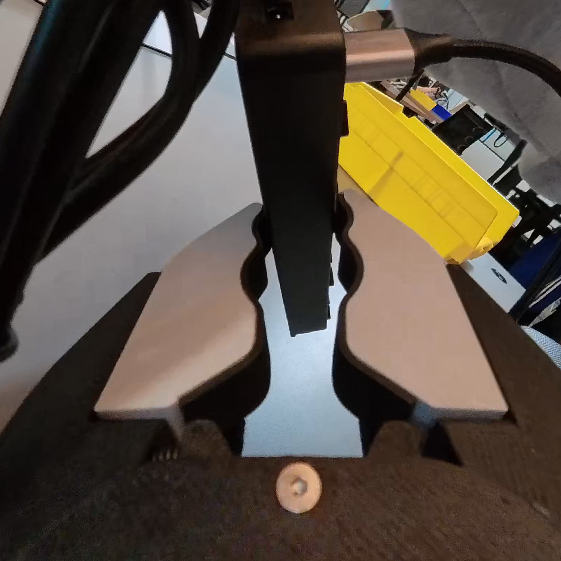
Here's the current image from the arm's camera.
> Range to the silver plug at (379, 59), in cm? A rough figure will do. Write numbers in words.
Eight centimetres.
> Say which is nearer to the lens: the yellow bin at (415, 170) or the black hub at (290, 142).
The black hub.
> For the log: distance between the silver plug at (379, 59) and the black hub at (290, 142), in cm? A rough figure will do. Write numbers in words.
Three centimetres.
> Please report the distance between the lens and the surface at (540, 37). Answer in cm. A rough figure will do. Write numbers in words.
Fourteen centimetres.
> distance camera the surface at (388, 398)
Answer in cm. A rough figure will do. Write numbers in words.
Seven centimetres.
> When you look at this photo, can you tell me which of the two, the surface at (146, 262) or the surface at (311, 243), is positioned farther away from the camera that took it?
The surface at (146, 262).
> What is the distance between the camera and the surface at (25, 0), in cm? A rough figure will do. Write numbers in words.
Thirty-three centimetres.
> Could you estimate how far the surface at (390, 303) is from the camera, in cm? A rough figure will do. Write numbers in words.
Eight centimetres.
